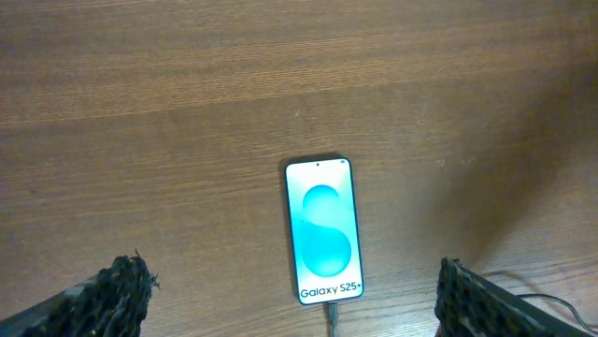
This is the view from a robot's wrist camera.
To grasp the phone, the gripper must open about 0.074 m.
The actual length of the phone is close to 0.157 m.
